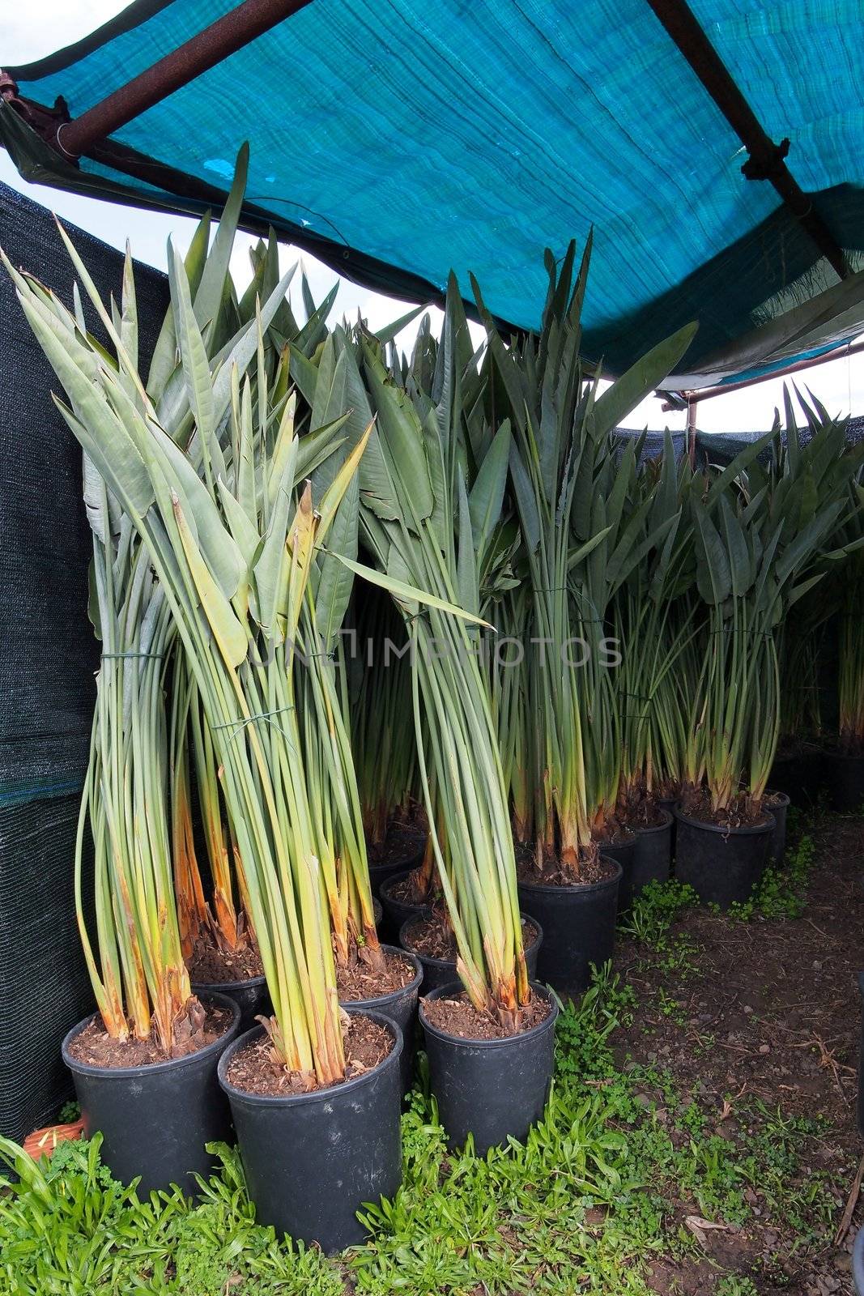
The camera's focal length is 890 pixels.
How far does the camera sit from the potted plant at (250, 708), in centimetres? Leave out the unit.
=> 143.0
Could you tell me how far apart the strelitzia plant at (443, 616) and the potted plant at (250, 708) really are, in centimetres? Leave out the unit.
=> 43.0
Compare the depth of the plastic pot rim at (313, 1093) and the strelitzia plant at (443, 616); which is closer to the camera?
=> plastic pot rim
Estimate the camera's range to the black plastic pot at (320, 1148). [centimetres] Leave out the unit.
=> 137.4
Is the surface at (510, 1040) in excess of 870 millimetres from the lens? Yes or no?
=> Yes
